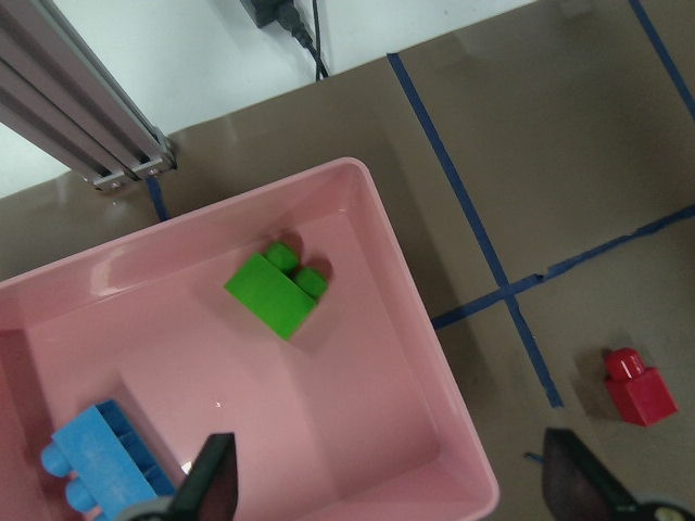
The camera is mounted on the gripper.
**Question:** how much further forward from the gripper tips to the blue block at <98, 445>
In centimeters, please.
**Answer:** 19.2 cm along the approach axis.

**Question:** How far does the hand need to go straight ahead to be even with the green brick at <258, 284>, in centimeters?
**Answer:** 22.8 cm.

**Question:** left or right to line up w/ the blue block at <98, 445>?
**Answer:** Left!

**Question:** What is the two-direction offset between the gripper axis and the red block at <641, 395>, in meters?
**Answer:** The gripper should go 0.215 m to the right and 0.074 m down.

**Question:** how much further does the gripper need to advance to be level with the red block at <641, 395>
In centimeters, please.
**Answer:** I'd say 22.7 cm.

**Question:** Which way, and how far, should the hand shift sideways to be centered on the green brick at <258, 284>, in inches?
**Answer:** About 3.2 in to the left, I think.

